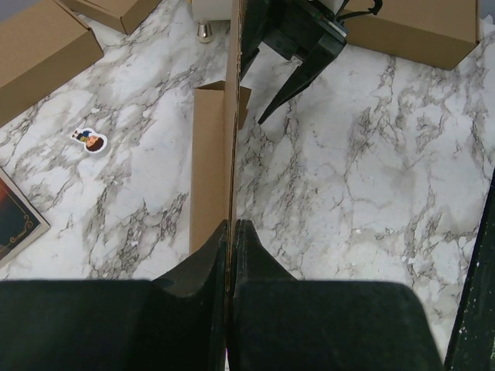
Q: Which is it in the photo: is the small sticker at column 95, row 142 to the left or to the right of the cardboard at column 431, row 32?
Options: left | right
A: left
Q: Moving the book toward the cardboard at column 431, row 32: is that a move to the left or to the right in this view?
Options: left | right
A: right
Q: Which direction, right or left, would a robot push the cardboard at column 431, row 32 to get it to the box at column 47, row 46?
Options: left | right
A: left
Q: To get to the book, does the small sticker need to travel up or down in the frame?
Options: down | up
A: down
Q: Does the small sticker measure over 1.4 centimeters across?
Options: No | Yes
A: Yes
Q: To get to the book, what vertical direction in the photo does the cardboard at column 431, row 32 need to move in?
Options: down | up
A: down
